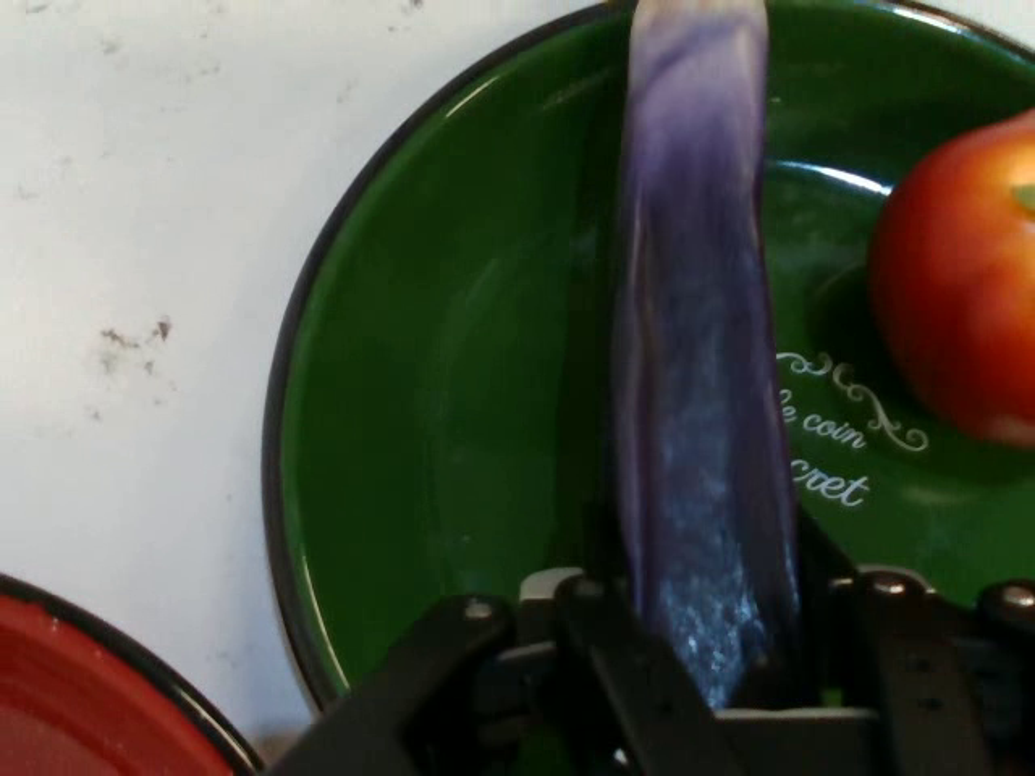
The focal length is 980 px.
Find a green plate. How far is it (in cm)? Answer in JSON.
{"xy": [439, 421], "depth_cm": 23.5}
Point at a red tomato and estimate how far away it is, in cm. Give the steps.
Position in the image: (963, 290)
Edges: (951, 141), (951, 422)
Size in the image = 422 - 141 = 281 px
True size ≈ 6.0 cm
Distance from the camera = focal length * true size / size in the image = 980 * 6.0 / 281 = 20.9 cm
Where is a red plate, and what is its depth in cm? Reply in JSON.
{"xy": [81, 686], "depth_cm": 19.1}
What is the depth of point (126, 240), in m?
0.25
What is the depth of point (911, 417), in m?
0.24
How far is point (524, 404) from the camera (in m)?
0.24
